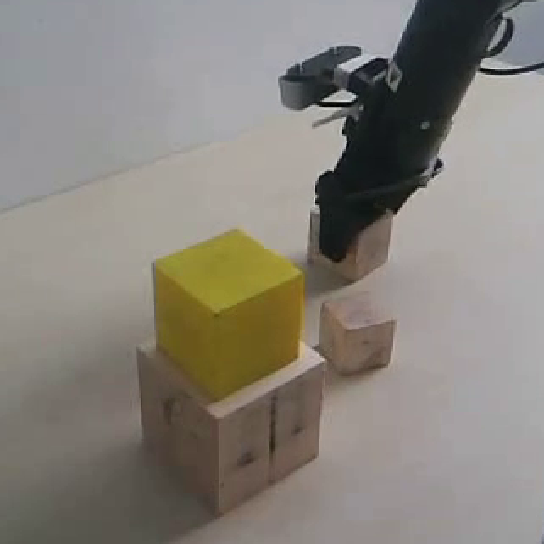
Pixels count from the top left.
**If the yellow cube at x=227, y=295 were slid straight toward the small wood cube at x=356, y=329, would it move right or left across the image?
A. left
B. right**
B

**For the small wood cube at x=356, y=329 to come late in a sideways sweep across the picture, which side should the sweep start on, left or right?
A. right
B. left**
B

